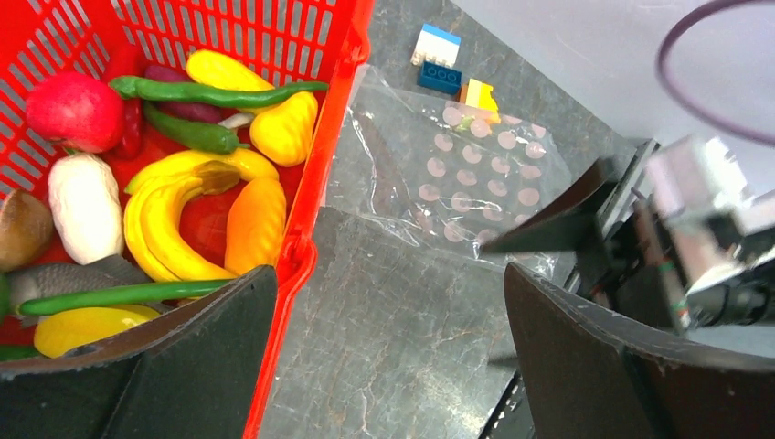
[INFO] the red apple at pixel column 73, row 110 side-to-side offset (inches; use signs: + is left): 11.5
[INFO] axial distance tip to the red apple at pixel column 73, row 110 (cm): 22.9
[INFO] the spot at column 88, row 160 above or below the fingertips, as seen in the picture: above
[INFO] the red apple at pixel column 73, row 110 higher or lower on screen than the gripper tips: higher
